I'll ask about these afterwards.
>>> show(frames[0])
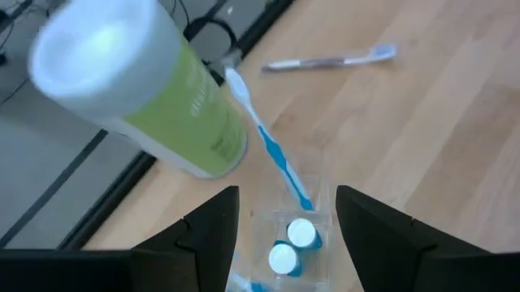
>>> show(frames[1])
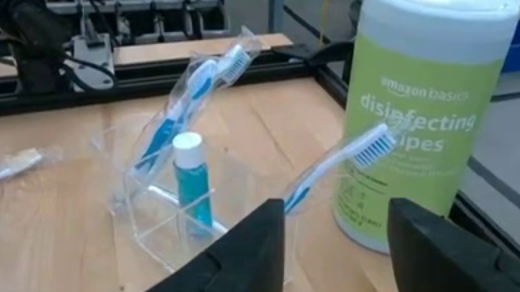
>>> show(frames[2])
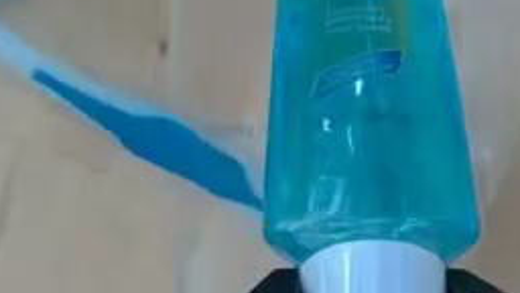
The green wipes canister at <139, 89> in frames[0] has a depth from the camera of 18 centimeters.
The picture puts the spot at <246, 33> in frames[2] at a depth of 24 centimeters.
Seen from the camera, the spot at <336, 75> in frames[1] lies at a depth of 65 centimeters.
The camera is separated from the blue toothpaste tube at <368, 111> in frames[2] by 11 centimeters.
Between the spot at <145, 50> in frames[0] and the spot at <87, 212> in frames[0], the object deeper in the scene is the spot at <87, 212> in frames[0].
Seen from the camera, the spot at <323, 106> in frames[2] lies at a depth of 11 centimeters.
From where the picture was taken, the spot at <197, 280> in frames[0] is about 6 centimeters away.
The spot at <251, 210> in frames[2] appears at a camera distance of 23 centimeters.
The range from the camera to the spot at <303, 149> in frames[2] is 11 centimeters.
